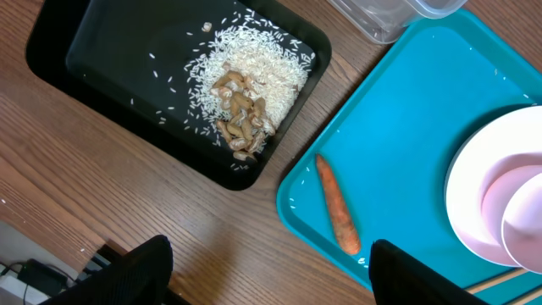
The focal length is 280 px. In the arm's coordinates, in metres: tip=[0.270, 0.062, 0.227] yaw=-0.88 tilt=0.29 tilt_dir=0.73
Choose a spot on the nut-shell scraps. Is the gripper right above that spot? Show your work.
Nut-shell scraps: at (241, 114)
Spot straight below the gripper: (273, 152)
Gap right in the picture ≈ -0.036 m
Gap up in the picture ≈ 0.040 m
Picture right, in the arm's axes = (cos(yaw), sin(yaw)) = (cos(-0.88), sin(-0.88)) = (0.637, -0.771)
Picture up, in the arm's axes = (-sin(yaw), cos(yaw)) = (0.771, 0.637)
Move = gap right · picture right + gap up · picture up = -0.036 · (0.637, -0.771) + 0.040 · (0.771, 0.637) = (0.008, 0.053) m
New position = tip + move = (0.270, 0.062) + (0.008, 0.053) = (0.278, 0.115) m
Distance to move = √(0.008² + 0.053²) = 0.054 m
Lined up (within 0.02 m)? 0.054 ≥ 0.02, so no
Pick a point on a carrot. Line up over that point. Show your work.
Carrot: at (336, 206)
Spot straight below the gripper: (273, 152)
Gap right in the picture ≈ 0.073 m
Gap up in the picture ≈ -0.061 m
Picture right, in the arm's axes = (cos(yaw), sin(yaw)) = (cos(-0.88), sin(-0.88)) = (0.637, -0.771)
Picture up, in the arm's axes = (-sin(yaw), cos(yaw)) = (0.771, 0.637)
Move = gap right · picture right + gap up · picture up = 0.073 · (0.637, -0.771) + (-0.061) · (0.771, 0.637) = (-0.001, -0.095) m
New position = tip + move = (0.270, 0.062) + (-0.001, -0.095) = (0.269, -0.033) m
Distance to move = √((-0.001)² + (-0.095)²) = 0.095 m
Lined up before moving (within 0.02 m)? 0.095 ≥ 0.02, so no
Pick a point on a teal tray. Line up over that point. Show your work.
Teal tray: at (406, 110)
Spot straight below the gripper: (273, 152)
Gap right in the picture ≈ 0.152 m
Gap up in the picture ≈ 0.047 m
Picture right, in the arm's axes = (cos(yaw), sin(yaw)) = (cos(-0.88), sin(-0.88)) = (0.637, -0.771)
Picture up, in the arm's axes = (-sin(yaw), cos(yaw)) = (0.771, 0.637)
Move = gap right · picture right + gap up · picture up = 0.152 · (0.637, -0.771) + 0.047 · (0.771, 0.637) = (0.133, -0.087) m
New position = tip + move = (0.270, 0.062) + (0.133, -0.087) = (0.403, -0.025) m
Distance to move = √(0.133² + (-0.087)²) = 0.159 m
Lined up before moving (within 0.02 m)? 0.159 ≥ 0.02, so no
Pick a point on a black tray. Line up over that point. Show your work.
Black tray: at (101, 51)
Spot straight below the gripper: (273, 152)
Gap right in the picture ≈ -0.197 m
Gap up in the picture ≈ 0.110 m
Picture right, in the arm's axes = (cos(yaw), sin(yaw)) = (cos(-0.88), sin(-0.88)) = (0.637, -0.771)
Picture up, in the arm's axes = (-sin(yaw), cos(yaw)) = (0.771, 0.637)
Move = gap right · picture right + gap up · picture up = -0.197 · (0.637, -0.771) + 0.110 · (0.771, 0.637) = (-0.041, 0.222) m
New position = tip + move = (0.270, 0.062) + (-0.041, 0.222) = (0.229, 0.284) m
Distance to move = √((-0.041)² + 0.222²) = 0.226 m
Lined up before moving (within 0.02 m)? 0.226 ≥ 0.02, so no
